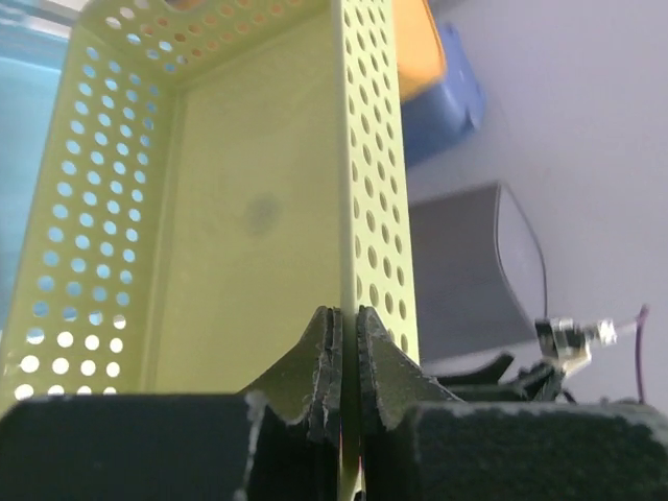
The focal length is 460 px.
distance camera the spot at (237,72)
About 0.289 m
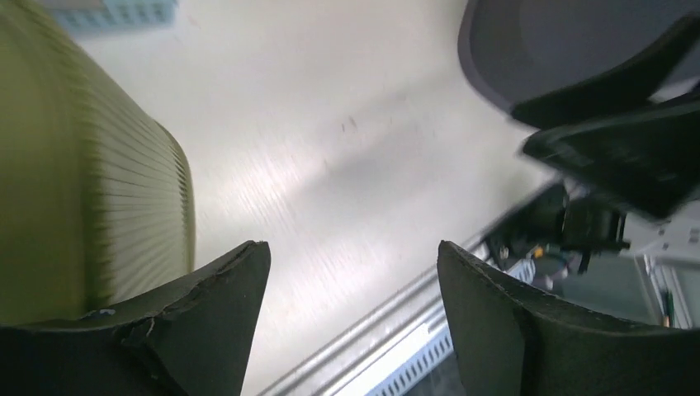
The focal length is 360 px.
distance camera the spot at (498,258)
About 0.565 m
